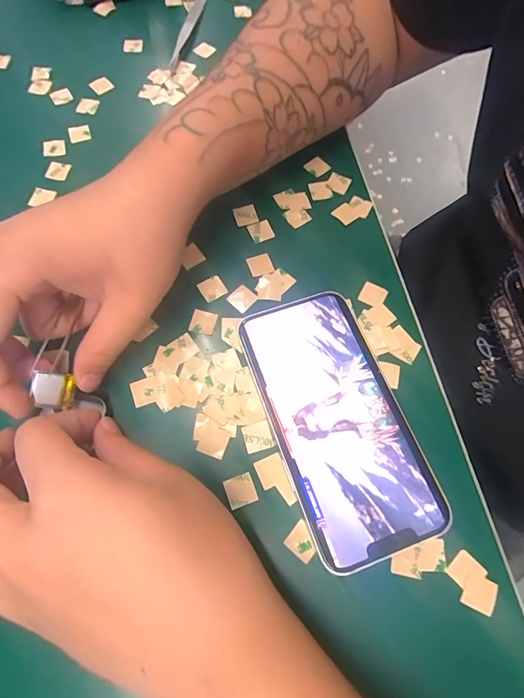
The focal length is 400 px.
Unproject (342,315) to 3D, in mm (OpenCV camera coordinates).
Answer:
(49, -20, 241)

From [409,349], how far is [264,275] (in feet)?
0.33

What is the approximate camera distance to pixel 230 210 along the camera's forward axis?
0.913 ft

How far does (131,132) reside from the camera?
31.4 cm

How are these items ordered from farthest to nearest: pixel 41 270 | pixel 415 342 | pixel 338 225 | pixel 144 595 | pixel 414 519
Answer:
pixel 338 225
pixel 415 342
pixel 414 519
pixel 41 270
pixel 144 595

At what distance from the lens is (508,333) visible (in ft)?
0.81

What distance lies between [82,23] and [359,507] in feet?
1.53

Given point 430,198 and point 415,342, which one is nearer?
point 415,342

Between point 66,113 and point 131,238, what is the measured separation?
208 mm

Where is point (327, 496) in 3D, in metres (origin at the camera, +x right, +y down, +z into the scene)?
(0.033, 0.075, 0.201)

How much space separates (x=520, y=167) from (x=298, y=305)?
13.3cm

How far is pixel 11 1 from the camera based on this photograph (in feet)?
1.18

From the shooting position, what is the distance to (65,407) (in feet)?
0.69

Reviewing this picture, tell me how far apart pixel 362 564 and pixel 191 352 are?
0.14m

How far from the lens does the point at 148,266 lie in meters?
0.20

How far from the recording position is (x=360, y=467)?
20.8 cm

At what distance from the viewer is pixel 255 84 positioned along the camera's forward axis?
0.755 feet

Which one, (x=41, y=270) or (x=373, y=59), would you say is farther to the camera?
(x=373, y=59)

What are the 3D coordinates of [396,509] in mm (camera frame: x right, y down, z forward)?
(68, 81, 200)

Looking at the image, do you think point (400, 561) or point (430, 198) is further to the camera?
point (430, 198)

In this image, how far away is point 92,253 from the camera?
7.09 inches

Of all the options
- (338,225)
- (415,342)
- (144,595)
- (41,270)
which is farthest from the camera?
(338,225)

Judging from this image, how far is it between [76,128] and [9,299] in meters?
0.20
